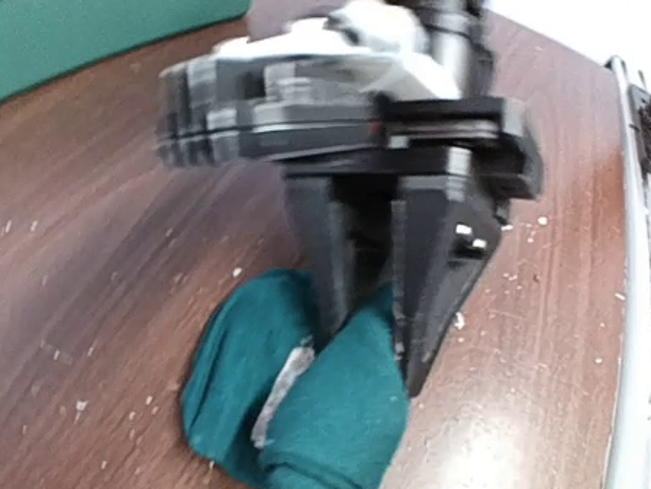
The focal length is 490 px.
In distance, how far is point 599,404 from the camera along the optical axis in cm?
20.9

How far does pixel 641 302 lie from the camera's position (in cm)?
26.2

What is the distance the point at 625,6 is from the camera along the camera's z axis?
52.7cm

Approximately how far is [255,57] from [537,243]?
23.1cm

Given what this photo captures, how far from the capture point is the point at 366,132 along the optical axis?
12.6 cm

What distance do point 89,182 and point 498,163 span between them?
0.206 meters

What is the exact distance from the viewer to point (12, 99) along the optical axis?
0.284 meters

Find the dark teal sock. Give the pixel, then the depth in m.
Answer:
(302, 395), 0.146 m

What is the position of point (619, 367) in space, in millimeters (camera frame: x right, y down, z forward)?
(160, 63, 226)

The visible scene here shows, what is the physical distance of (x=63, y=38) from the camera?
282 mm

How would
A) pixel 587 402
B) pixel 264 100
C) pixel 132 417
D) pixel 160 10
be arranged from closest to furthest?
pixel 264 100 → pixel 132 417 → pixel 587 402 → pixel 160 10

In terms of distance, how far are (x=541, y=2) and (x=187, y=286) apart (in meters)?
0.616

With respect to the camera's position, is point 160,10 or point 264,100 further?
point 160,10

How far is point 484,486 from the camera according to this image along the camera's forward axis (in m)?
0.174

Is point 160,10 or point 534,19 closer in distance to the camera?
point 160,10

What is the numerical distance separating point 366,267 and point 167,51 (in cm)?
26.1

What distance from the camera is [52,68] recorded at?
0.292 m

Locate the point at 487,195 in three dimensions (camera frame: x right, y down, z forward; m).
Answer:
(0.059, -0.018, 0.170)
